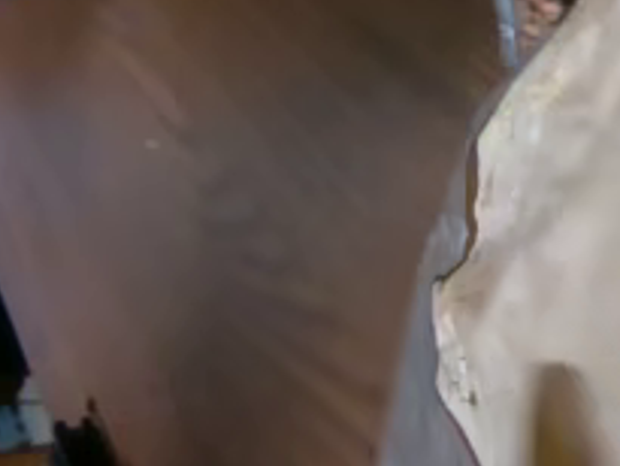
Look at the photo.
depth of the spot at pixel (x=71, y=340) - 58.6cm
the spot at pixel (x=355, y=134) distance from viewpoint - 30.4cm
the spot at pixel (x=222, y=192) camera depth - 39.4cm
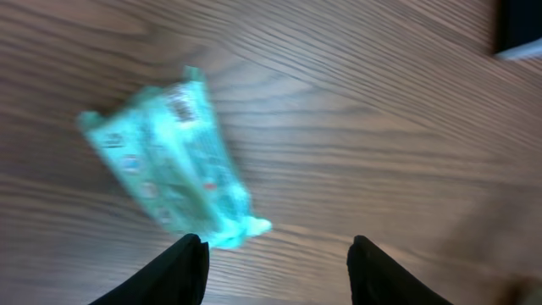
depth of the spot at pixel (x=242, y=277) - 24.0cm
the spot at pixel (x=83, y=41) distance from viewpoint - 17.5cm
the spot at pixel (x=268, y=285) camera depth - 24.8cm
